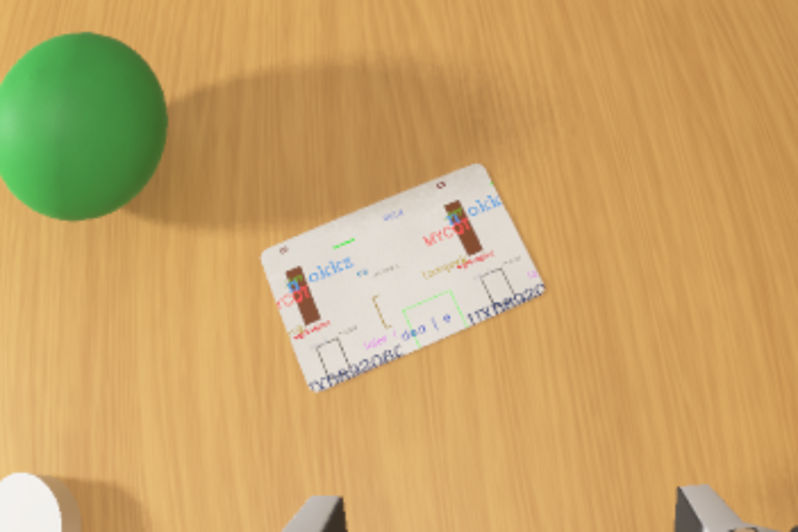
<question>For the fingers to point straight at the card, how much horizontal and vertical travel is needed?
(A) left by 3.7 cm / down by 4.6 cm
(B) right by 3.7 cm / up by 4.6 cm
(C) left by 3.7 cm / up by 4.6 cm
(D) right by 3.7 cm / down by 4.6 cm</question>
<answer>(C)</answer>
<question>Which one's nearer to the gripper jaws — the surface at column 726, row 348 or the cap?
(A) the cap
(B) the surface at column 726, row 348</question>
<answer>(B)</answer>
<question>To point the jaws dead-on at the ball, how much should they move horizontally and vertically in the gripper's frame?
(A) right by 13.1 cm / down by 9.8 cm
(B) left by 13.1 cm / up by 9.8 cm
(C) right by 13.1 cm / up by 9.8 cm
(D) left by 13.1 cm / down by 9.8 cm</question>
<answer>(B)</answer>
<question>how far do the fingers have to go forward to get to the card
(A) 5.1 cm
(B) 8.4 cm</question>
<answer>(B)</answer>
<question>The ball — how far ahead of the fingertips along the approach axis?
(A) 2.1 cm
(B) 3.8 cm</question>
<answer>(B)</answer>
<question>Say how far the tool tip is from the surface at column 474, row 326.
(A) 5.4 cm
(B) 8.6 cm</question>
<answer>(B)</answer>
